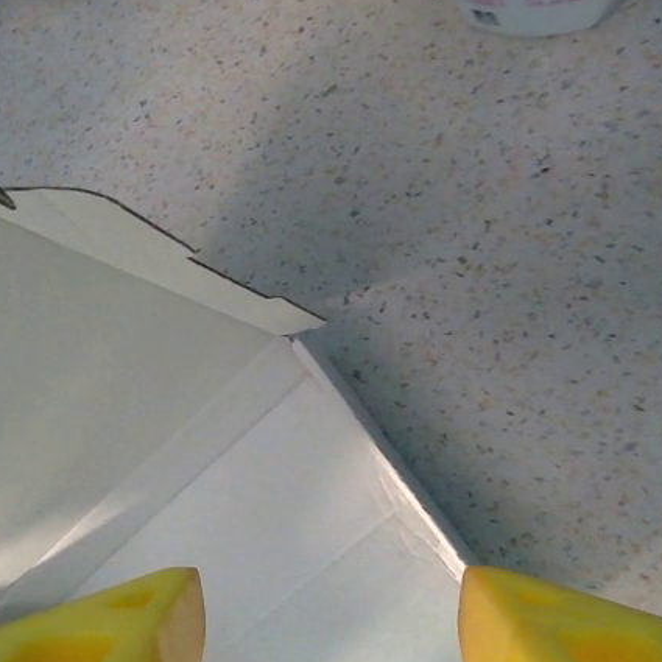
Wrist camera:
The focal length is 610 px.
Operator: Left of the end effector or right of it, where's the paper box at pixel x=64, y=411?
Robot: left
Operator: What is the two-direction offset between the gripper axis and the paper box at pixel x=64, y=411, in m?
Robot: 0.089 to the left, then 0.031 down
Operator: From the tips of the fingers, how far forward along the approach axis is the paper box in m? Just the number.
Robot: 0.110
